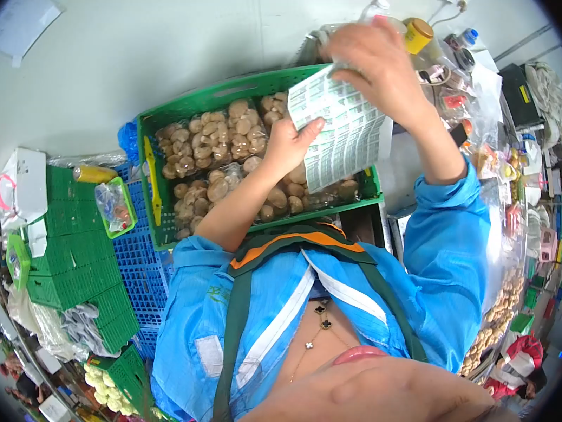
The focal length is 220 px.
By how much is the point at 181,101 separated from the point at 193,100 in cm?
3.9

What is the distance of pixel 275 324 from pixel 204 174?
59.0 centimetres

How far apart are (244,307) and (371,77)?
27.4 centimetres

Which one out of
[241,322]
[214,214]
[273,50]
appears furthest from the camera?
[273,50]

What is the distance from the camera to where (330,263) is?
267 millimetres

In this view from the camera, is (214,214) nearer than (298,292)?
No

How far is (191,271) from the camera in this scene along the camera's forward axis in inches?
11.52

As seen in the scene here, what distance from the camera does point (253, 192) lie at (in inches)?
12.01

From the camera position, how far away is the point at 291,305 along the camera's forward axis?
20.4 cm

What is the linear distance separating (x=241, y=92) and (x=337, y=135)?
415 mm

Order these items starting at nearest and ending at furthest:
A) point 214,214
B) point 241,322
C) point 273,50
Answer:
point 241,322, point 214,214, point 273,50

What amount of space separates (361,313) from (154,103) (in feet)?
3.368

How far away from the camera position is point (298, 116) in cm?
25.6

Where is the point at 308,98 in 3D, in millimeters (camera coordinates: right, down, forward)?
(35, -137, 239)

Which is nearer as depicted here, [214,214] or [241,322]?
[241,322]

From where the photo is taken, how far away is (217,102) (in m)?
0.584

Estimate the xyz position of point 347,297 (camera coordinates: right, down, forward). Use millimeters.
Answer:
(67, 86, 197)

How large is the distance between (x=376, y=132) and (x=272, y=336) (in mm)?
368

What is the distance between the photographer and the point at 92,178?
3.381 feet

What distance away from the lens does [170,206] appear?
2.046ft

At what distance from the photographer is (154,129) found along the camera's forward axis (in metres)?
0.548

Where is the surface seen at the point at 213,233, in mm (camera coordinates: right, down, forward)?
(-105, 35, 327)
